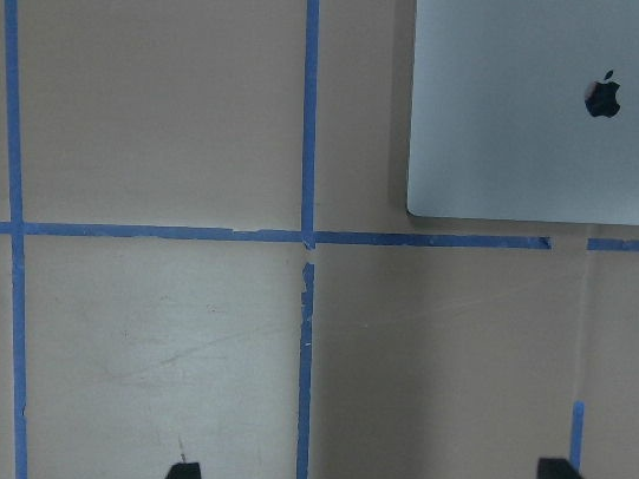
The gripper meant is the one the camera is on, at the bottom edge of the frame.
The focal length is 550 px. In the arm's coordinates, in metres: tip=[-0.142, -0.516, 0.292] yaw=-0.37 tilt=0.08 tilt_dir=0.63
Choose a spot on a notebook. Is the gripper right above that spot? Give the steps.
Notebook: at (533, 132)
Going straight down, the gripper lands at: (326, 325)
Gap right in the image ≈ 0.172 m
Gap up in the image ≈ 0.157 m
Image right, in the arm's axes = (cos(yaw), sin(yaw)) = (cos(-0.37), sin(-0.37)) = (0.932, -0.362)
Image up, in the arm's axes = (-sin(yaw), cos(yaw)) = (0.362, 0.932)
Move = gap right · image right + gap up · image up = 0.172 · (0.932, -0.362) + 0.157 · (0.362, 0.932) = (0.217, 0.084) m
New position = tip + move = (-0.142, -0.516) + (0.217, 0.084) = (0.075, -0.432) m
Distance to move = √(0.217² + 0.084²) = 0.233 m
Lined up (within 0.02 m)? 0.233 ≥ 0.02, so no
